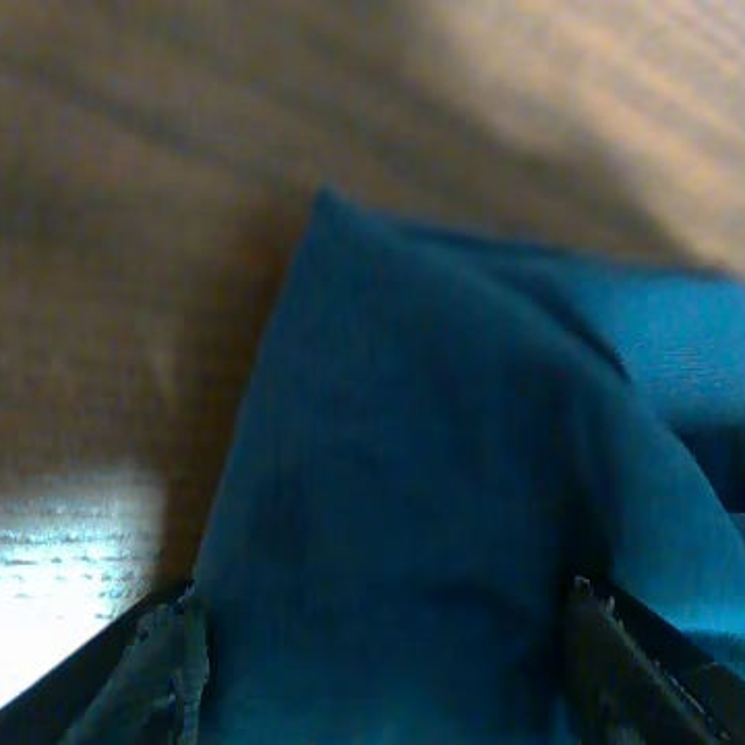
depth at the navy cloth located at x=537, y=414 = 12.9 centimetres.
left-right and up-down from the gripper's centerline to the navy cloth located at x=537, y=414 = 2.9 centimetres to the right; 0.8 centimetres up.
